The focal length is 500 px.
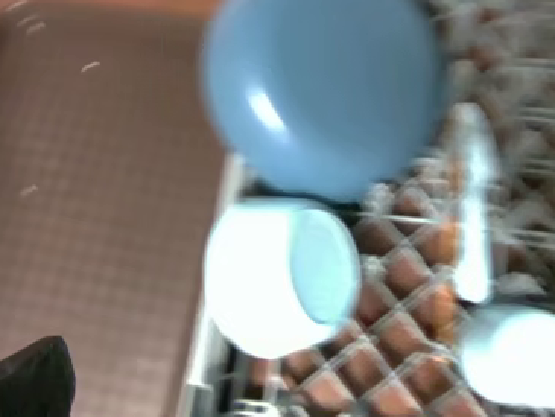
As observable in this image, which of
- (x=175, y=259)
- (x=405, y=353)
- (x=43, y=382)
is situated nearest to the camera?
(x=43, y=382)

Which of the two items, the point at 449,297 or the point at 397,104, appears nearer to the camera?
the point at 397,104

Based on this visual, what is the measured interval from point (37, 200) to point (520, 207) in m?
0.447

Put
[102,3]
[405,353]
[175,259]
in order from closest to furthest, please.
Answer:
[405,353]
[175,259]
[102,3]

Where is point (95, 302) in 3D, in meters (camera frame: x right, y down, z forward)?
(-0.161, 0.083, 0.460)

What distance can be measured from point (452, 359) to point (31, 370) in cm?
37.1

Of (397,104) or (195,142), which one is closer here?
(397,104)

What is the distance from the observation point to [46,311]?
464 mm

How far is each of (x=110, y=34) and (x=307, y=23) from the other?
10.93 inches

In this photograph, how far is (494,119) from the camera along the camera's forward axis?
1.419 ft

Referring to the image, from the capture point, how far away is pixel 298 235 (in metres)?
0.336

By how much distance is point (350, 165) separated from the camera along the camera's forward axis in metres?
0.349

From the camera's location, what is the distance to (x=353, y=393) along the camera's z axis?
15.86 inches

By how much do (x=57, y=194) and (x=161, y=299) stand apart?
0.149 meters

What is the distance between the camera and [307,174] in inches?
13.75

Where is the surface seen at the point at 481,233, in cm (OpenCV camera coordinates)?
(17.2, 2.1, 40.1)

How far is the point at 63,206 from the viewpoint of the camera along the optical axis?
0.488 m

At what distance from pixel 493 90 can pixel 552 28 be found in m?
0.088

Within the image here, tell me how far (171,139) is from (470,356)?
0.329 metres

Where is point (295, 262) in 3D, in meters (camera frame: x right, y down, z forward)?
(0.013, 0.035, 0.327)

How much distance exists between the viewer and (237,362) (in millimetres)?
415

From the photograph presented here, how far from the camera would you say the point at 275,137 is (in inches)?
13.37

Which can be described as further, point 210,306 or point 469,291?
point 469,291
